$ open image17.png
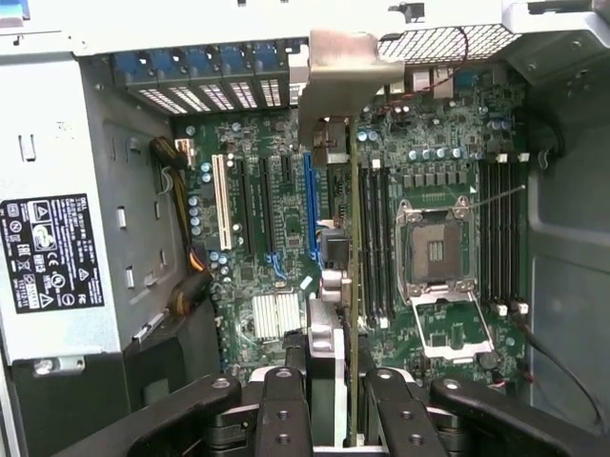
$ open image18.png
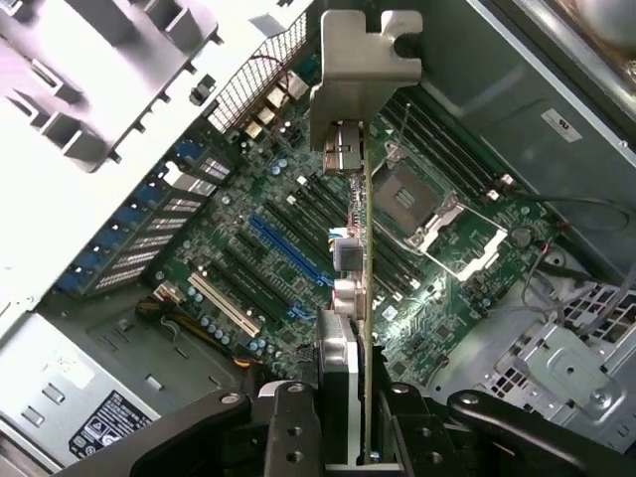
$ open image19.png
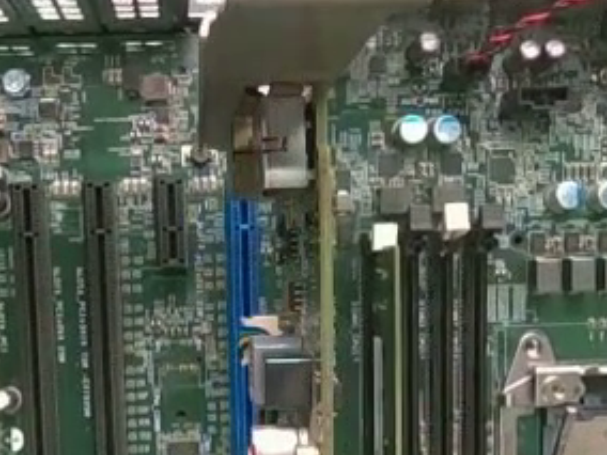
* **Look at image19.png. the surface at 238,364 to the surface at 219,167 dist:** 5.8 centimeters
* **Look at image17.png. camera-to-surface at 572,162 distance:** 30.1 centimeters
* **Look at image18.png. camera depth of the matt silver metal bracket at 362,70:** 9.9 centimeters
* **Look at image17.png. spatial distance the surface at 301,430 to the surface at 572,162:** 32.8 centimeters
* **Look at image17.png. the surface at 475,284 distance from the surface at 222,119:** 28.6 centimeters
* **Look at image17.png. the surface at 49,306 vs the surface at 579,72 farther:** the surface at 579,72
